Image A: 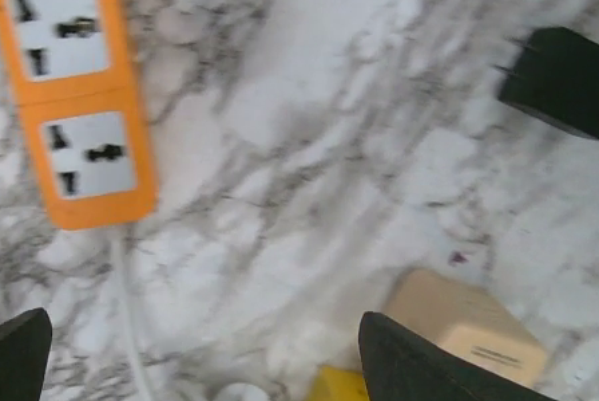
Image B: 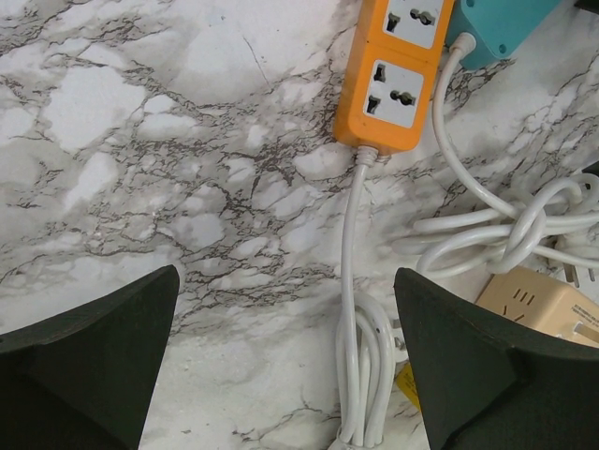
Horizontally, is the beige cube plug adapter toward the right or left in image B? right
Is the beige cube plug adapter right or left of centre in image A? right
